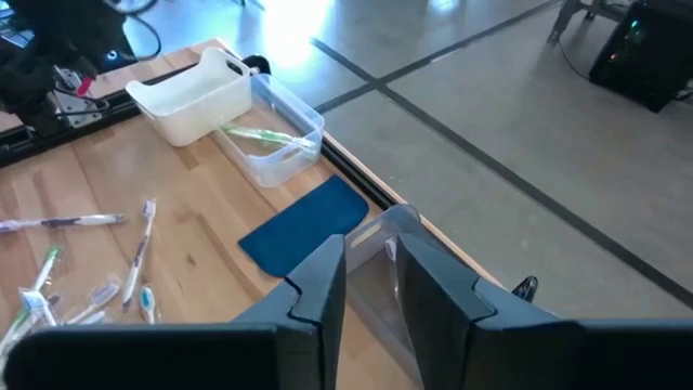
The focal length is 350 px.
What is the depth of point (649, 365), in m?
0.036
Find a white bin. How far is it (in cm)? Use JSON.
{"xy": [165, 99], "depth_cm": 67.6}
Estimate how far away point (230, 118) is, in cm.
68.3
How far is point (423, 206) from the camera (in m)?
1.621
